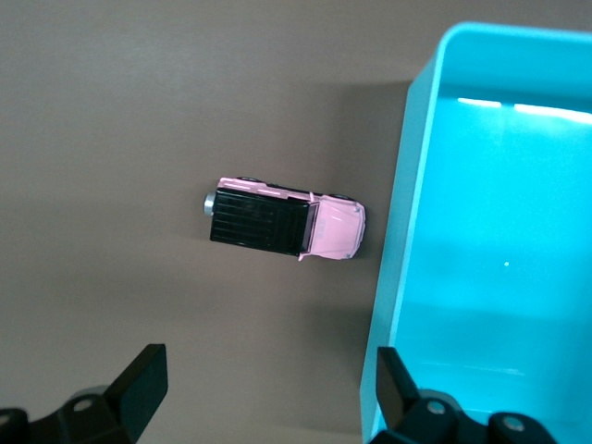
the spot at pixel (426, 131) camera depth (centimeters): 20
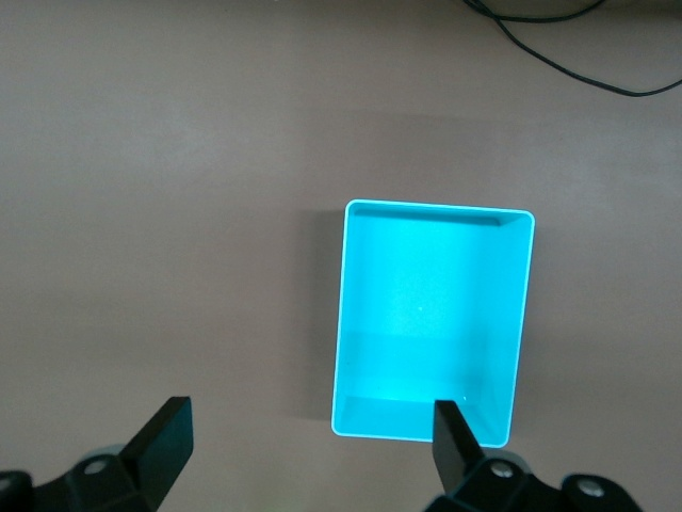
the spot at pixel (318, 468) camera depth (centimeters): 67
